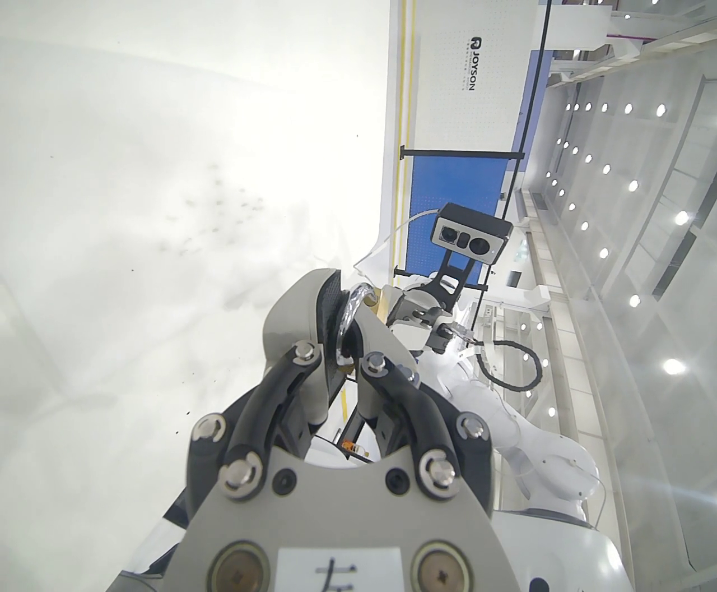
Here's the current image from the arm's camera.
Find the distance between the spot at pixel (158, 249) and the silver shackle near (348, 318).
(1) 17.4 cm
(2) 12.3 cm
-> 1
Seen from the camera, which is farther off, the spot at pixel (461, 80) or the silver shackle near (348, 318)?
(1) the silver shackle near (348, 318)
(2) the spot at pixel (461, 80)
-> 2
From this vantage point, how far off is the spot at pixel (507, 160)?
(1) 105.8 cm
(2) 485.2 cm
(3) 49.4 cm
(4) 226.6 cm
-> 4
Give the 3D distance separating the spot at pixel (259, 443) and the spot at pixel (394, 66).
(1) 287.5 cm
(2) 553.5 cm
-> 1
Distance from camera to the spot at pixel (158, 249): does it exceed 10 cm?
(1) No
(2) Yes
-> 2
